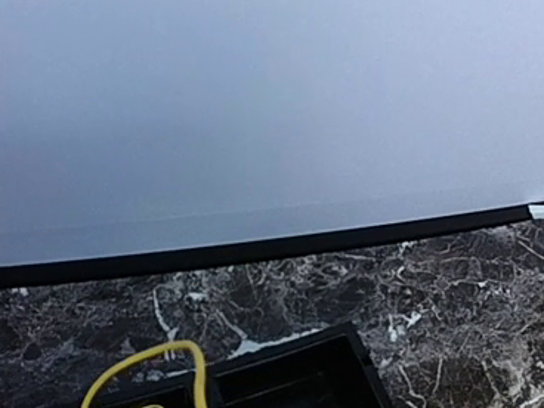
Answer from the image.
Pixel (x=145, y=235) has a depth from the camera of 47 centimeters.
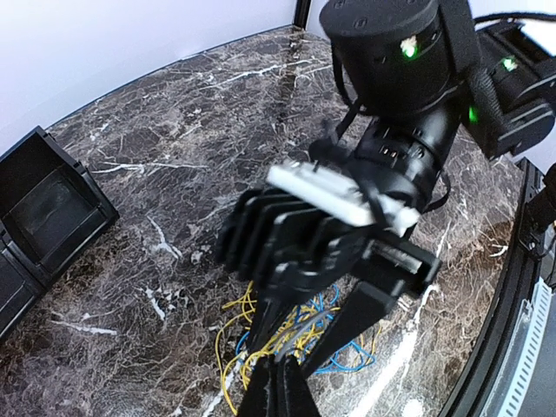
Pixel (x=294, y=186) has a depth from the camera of 9 centimeters.
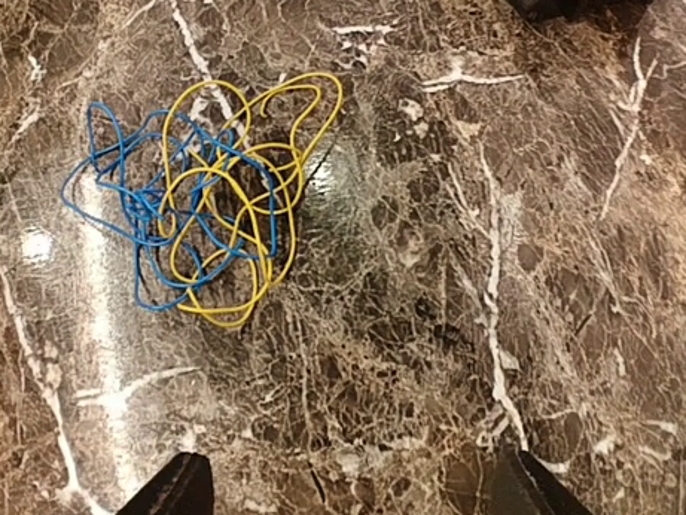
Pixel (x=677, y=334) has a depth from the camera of 26 centimeters.
